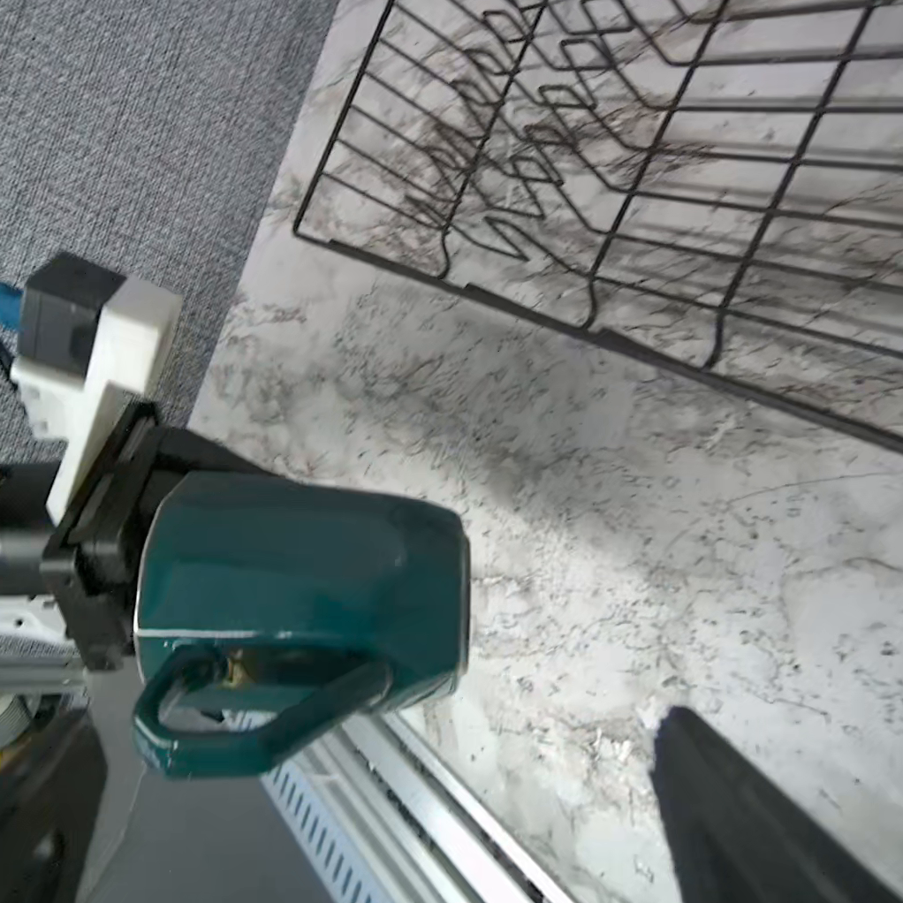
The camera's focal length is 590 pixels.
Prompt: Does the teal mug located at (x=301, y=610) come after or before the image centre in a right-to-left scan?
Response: after

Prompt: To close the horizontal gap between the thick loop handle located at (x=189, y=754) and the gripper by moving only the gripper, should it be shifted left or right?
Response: left

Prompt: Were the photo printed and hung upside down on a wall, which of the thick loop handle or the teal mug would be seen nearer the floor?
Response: the teal mug

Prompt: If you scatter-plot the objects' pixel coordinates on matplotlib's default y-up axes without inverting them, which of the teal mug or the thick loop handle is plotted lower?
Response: the teal mug

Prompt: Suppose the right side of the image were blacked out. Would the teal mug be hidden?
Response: no

